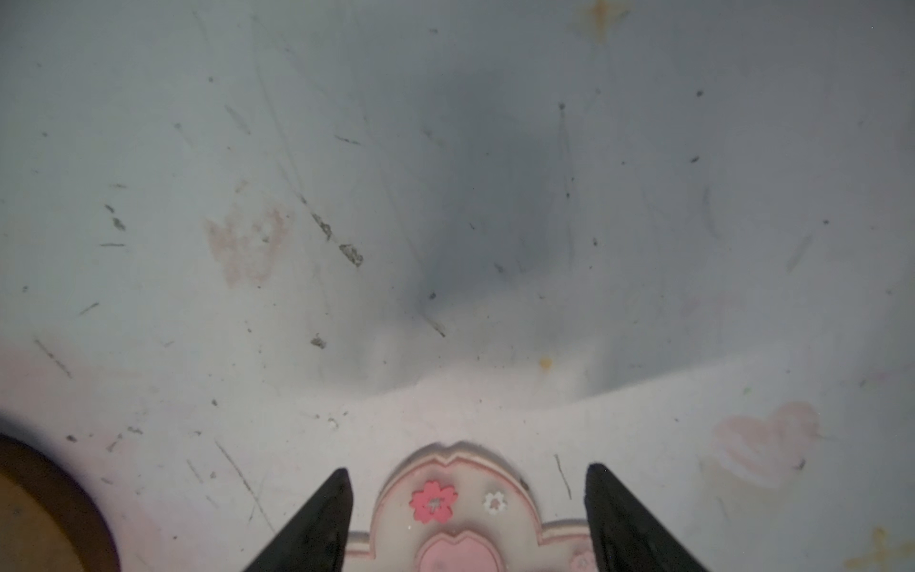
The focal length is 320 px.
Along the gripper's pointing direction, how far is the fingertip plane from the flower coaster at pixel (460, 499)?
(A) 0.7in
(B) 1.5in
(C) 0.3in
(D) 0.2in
A
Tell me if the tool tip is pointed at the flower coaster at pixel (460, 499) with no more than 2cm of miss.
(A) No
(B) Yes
A
